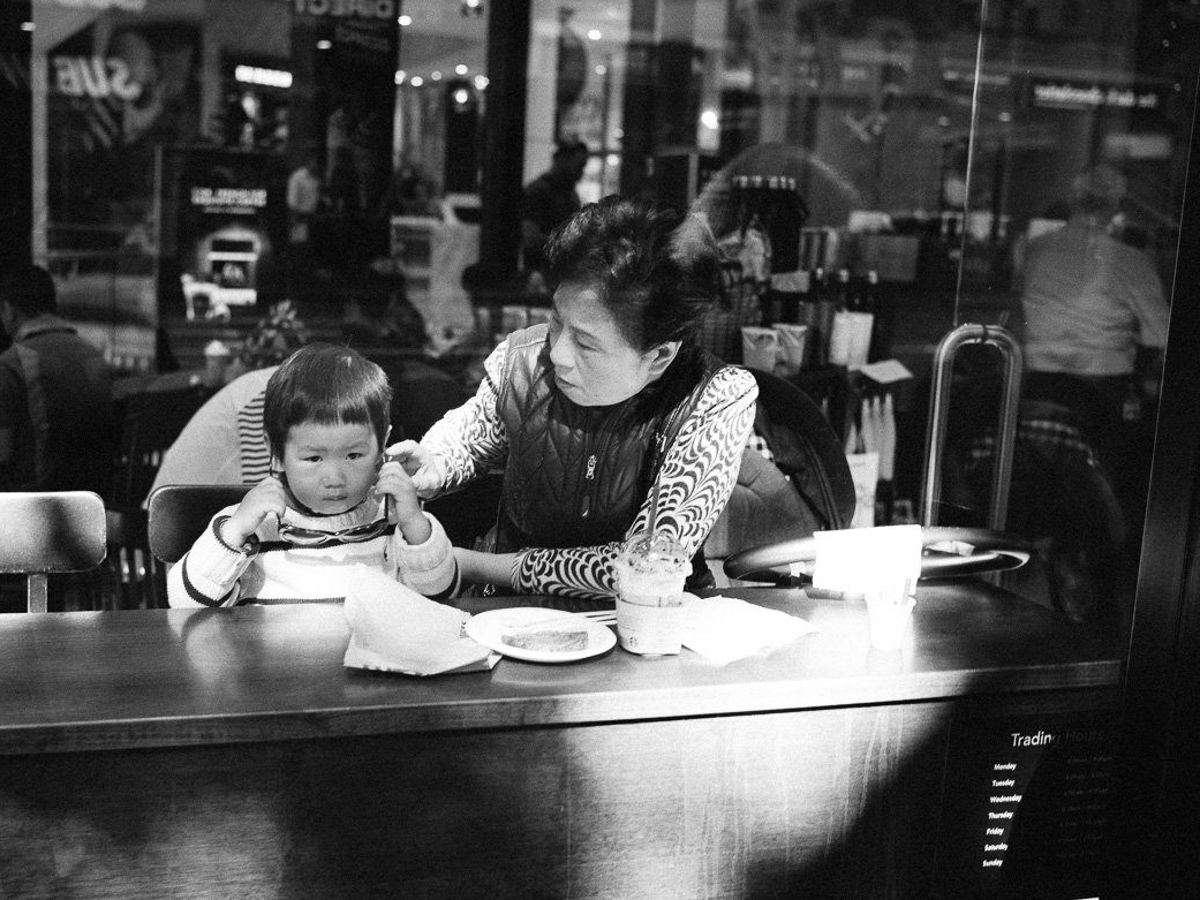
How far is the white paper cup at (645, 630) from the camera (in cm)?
184.0
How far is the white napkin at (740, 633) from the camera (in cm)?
192.8
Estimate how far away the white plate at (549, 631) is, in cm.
189.8
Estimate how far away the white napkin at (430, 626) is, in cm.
174.2
